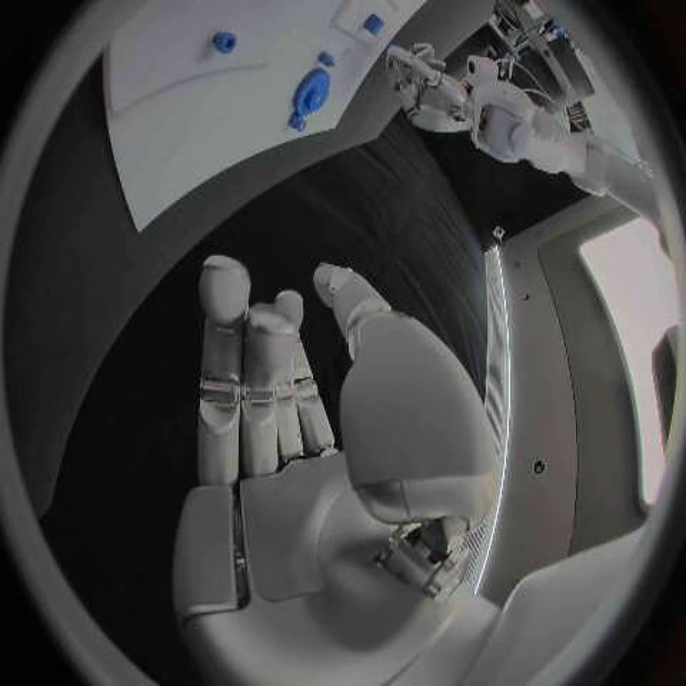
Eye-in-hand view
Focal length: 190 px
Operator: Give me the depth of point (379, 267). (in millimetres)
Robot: 867 millimeters
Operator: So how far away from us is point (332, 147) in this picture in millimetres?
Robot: 398 millimeters
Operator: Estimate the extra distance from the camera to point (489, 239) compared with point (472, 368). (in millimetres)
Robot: 1038 millimeters
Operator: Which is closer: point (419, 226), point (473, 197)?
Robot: point (419, 226)
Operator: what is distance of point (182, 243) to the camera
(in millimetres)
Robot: 206 millimeters
